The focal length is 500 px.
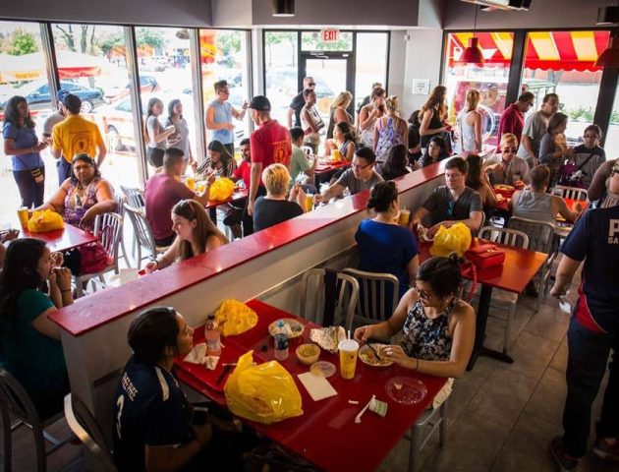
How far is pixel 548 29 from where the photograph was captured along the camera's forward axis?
8.12 meters

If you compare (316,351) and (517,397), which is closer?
(316,351)

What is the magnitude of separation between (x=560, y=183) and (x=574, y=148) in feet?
1.56

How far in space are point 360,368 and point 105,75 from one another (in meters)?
6.59

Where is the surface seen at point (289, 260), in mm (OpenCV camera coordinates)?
(-138, 165, 3439)

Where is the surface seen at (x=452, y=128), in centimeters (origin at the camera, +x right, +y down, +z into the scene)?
(256, -192, 897)

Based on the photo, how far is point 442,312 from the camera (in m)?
2.62

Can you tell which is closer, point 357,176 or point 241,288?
point 241,288

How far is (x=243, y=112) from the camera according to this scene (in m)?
7.83

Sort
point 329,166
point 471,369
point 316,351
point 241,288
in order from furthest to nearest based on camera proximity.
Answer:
point 329,166, point 471,369, point 241,288, point 316,351

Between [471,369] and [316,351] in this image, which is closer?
[316,351]

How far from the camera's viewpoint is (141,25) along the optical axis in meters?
7.23

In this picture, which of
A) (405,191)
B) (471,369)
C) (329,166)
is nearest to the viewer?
(471,369)

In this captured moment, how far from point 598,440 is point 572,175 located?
4.21 meters

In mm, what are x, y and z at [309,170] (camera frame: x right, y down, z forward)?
(-6, -783, 6008)

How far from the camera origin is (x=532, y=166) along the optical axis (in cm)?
673

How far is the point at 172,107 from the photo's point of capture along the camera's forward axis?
707 cm

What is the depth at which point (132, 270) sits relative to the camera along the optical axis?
3.39m

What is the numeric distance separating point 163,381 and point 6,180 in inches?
238

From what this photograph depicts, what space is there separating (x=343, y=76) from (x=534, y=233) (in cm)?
621

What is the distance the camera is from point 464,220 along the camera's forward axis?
429cm

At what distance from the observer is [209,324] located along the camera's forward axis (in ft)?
8.95

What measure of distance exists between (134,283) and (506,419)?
251 centimetres
